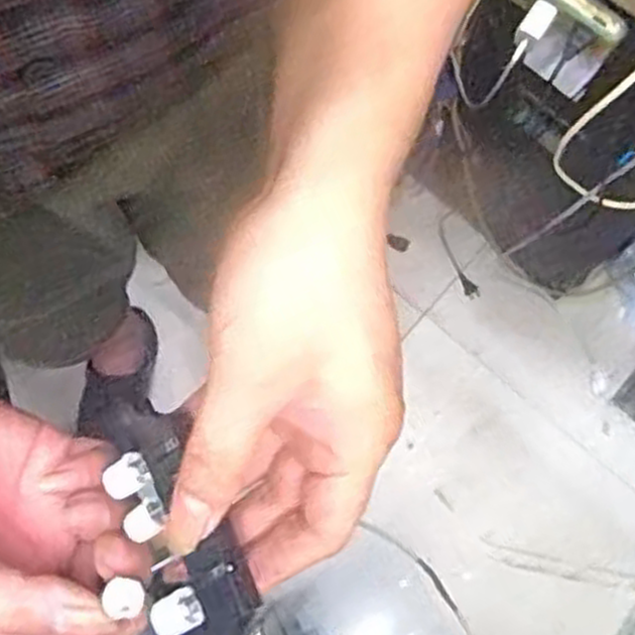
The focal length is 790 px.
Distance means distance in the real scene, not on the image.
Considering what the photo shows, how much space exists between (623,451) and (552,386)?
0.161 meters

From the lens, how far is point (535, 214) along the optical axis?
3.700ft

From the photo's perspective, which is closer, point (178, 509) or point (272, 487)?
point (178, 509)

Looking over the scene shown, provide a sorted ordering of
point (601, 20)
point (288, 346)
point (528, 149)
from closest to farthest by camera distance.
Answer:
point (288, 346), point (601, 20), point (528, 149)

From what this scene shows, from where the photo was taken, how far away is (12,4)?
11.75 inches

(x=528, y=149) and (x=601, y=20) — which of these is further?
(x=528, y=149)

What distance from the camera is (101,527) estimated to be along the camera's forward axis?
1.032 ft

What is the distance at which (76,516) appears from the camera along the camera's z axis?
0.314 meters

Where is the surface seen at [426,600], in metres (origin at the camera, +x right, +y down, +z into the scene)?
(0.177, 0.454, 1.326)

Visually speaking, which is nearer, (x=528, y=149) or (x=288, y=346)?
(x=288, y=346)

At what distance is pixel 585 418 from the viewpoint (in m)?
1.433

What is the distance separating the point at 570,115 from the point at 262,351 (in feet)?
2.903

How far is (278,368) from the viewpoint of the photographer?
0.264 metres

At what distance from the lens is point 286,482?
1.009 feet

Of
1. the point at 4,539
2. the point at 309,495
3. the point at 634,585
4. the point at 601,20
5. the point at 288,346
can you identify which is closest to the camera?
the point at 288,346

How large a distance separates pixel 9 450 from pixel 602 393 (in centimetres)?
125.1

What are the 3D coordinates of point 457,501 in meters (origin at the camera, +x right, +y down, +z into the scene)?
(0.238, 0.311, 1.384)

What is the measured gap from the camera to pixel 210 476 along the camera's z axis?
271 mm

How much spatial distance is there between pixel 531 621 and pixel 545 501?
7.59 inches

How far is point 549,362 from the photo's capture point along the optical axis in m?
1.477

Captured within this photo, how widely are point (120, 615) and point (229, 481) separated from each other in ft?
0.255

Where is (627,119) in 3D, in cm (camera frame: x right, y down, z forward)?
(37.3, -23.9, 93.9)

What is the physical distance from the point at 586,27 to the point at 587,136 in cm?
16.9
